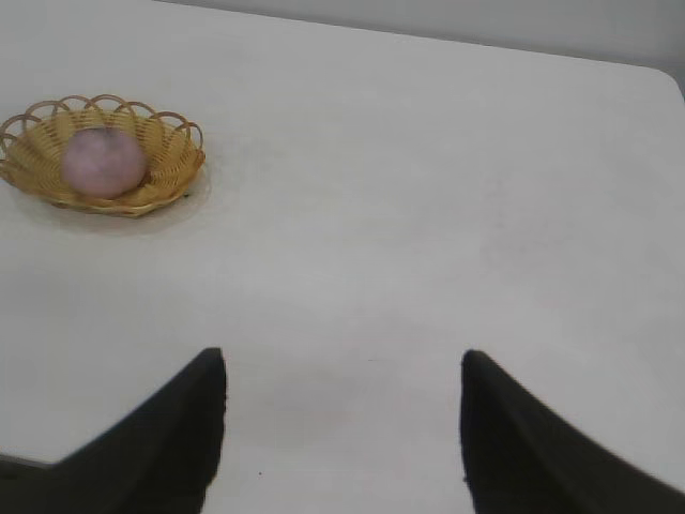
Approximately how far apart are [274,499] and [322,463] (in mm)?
34

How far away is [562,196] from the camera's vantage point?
0.503 metres

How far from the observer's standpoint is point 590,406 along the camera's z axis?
366mm

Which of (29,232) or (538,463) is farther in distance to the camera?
(29,232)

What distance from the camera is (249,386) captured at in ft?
1.179

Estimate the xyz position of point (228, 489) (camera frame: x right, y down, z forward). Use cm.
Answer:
(-6.7, 14.0, 31.7)

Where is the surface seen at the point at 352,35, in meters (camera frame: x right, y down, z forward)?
(0.009, -0.259, 0.680)

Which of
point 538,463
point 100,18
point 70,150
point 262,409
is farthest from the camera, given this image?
point 100,18

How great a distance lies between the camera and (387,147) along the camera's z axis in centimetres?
53.3

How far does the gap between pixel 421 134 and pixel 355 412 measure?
305 mm

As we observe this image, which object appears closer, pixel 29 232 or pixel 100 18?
pixel 29 232

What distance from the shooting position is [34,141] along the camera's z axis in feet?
1.527

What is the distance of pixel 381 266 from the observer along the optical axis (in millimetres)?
434

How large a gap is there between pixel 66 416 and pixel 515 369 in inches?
11.48

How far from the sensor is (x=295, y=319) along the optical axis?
395 mm

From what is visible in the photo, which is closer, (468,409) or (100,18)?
(468,409)

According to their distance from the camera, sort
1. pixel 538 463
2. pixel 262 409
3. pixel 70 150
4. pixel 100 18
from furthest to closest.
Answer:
pixel 100 18, pixel 70 150, pixel 262 409, pixel 538 463

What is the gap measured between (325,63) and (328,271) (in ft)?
1.009

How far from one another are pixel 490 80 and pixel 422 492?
465 mm

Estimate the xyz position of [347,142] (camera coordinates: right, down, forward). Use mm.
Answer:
(2, -100, 534)

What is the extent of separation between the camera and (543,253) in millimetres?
454

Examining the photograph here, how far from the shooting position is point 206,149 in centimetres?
51.2

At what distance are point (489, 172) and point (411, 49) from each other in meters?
0.230
